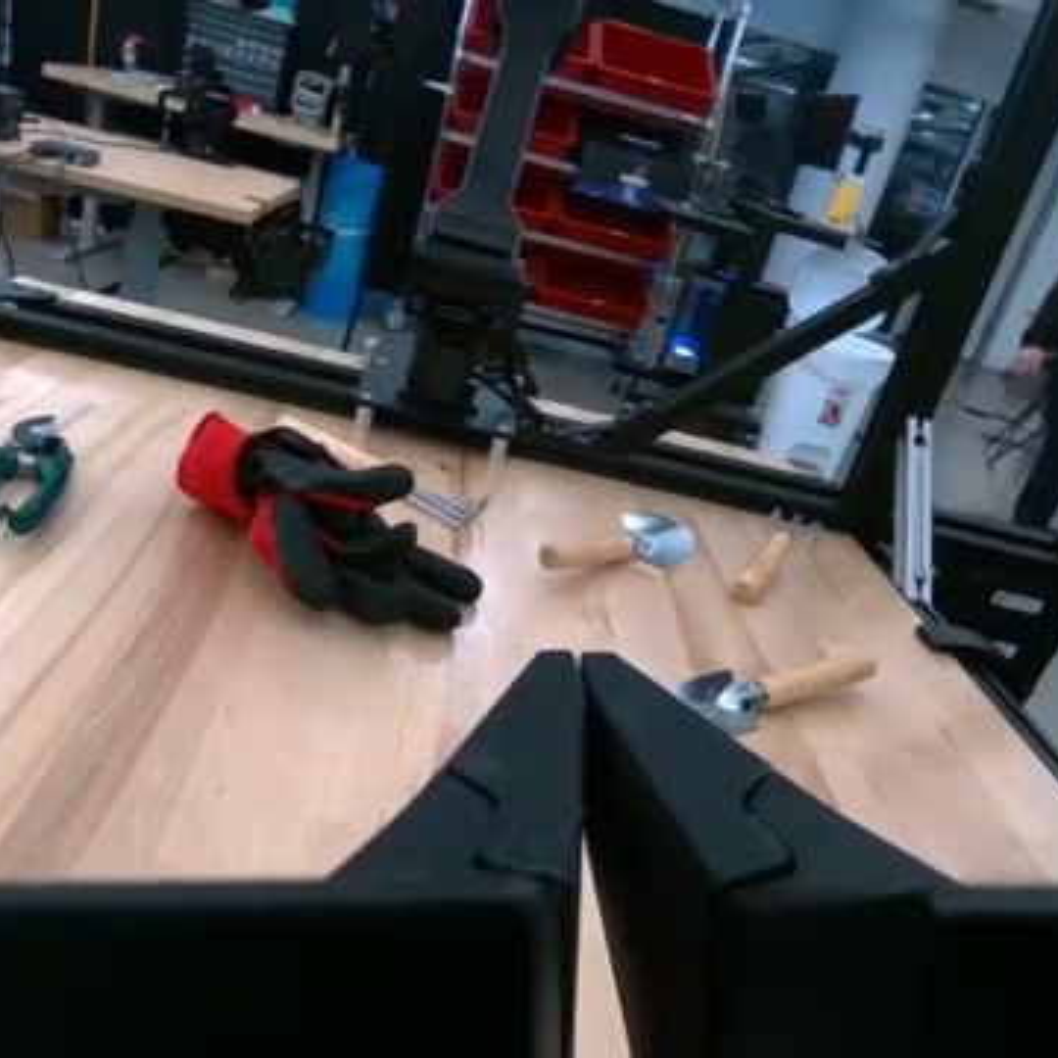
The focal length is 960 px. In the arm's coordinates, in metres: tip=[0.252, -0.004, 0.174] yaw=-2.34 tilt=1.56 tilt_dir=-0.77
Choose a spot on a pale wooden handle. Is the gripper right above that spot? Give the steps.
Pale wooden handle: at (797, 686)
Spot straight below the gripper: below the picture
Error right in the picture ~ 0.188 m
Error up in the picture ~ 0.346 m
Picture right, in the arm's axes = (cos(yaw), sin(yaw)) = (cos(-2.34), sin(-2.34)) = (-0.696, -0.718)
Picture up, in the arm's axes = (-sin(yaw), cos(yaw)) = (0.718, -0.696)
Move = error right * picture right + error up * picture up = 0.188 * (-0.696, -0.718) + 0.346 * (0.718, -0.696) = (0.118, -0.376) m
Goal = tip + move = (0.252, -0.004) + (0.118, -0.376) = (0.370, -0.380) m
Length of the move = sqrt(0.118**2 + (-0.376)**2) = 0.394 m
Lined up (within 0.02 m)? 0.394 >= 0.02, so no
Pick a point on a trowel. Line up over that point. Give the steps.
Trowel: at (733, 700)
Spot straight below the gripper: below the picture
Error right in the picture ~ 0.148 m
Error up in the picture ~ 0.321 m
Picture right, in the arm's axes = (cos(yaw), sin(yaw)) = (cos(-2.34), sin(-2.34)) = (-0.696, -0.718)
Picture up, in the arm's axes = (-sin(yaw), cos(yaw)) = (0.718, -0.696)
Move = error right * picture right + error up * picture up = 0.148 * (-0.696, -0.718) + 0.321 * (0.718, -0.696) = (0.127, -0.330) m
Goal = tip + move = (0.252, -0.004) + (0.127, -0.330) = (0.379, -0.334) m
Length of the move = sqrt(0.127**2 + (-0.330)**2) = 0.354 m
Lined up before moving (within 0.02 m)? 0.354 >= 0.02, so no
